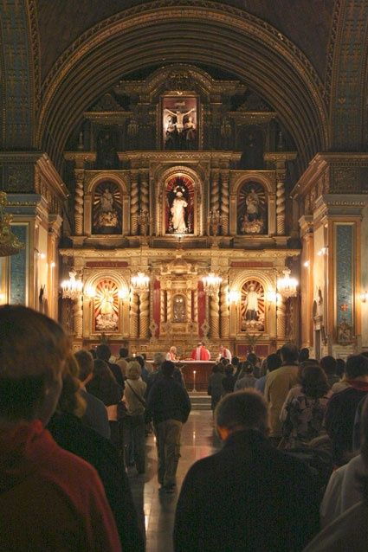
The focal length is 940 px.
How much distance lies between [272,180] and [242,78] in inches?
157

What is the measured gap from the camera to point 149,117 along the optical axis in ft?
117

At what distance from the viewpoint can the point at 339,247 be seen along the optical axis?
92.5 ft

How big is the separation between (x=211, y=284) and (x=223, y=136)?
19.2 ft

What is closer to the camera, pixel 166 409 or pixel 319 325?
pixel 166 409

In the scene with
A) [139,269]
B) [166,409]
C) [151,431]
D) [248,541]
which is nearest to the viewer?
[248,541]

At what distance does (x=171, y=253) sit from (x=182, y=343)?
3379 millimetres

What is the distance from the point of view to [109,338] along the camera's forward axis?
115 feet

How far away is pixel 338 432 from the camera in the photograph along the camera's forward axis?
643cm

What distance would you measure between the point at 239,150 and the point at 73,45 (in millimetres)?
8443

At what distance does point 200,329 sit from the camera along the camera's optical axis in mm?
34938

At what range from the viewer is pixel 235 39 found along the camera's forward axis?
3291 centimetres

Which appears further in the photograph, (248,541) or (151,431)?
(151,431)

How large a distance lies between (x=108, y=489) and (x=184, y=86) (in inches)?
1292

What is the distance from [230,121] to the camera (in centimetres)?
3578

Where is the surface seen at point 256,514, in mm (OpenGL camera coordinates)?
(305, -1000, -3924)

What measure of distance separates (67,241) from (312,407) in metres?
28.7

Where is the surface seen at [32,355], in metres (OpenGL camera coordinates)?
(-0.39, -0.20, -2.40)

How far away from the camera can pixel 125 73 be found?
116ft

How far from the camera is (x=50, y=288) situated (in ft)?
106

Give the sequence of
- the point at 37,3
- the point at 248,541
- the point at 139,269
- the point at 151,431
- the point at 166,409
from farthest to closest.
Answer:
the point at 139,269 → the point at 37,3 → the point at 151,431 → the point at 166,409 → the point at 248,541

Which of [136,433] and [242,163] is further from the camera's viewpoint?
[242,163]

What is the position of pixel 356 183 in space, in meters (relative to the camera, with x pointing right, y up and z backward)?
(5.24, 2.80, -28.47)
